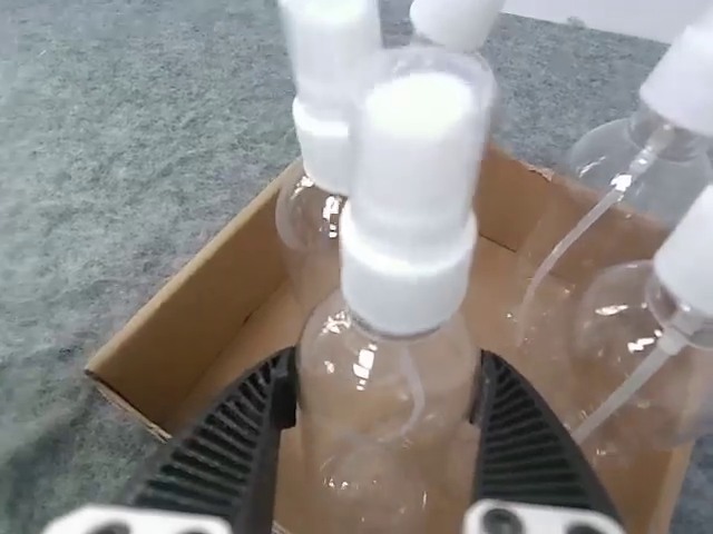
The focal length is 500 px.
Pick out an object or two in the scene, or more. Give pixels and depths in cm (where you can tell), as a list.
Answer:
- capped bottle (386, 322)
- box (188, 322): 20.6 cm

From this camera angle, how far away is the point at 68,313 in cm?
24.9

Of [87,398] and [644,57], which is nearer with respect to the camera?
[87,398]

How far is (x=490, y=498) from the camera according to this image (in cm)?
8.3

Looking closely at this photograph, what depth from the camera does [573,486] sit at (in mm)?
84

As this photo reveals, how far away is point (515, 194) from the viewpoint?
24.6cm

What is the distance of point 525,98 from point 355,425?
0.308 m

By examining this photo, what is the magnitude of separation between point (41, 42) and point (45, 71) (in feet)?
0.136

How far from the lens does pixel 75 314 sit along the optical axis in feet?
0.817

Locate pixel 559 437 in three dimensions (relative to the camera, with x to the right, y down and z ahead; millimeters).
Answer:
(37, 33, 96)

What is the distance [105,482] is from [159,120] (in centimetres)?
23.6

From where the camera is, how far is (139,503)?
79mm

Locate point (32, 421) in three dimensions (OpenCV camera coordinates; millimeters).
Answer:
(-143, 66, 216)

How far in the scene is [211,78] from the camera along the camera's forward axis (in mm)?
371

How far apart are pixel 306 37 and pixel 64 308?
212 mm

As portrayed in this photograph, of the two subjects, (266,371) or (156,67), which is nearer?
(266,371)

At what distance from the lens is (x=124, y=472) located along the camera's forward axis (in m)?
0.204

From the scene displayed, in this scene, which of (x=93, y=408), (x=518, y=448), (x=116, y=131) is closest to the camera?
(x=518, y=448)
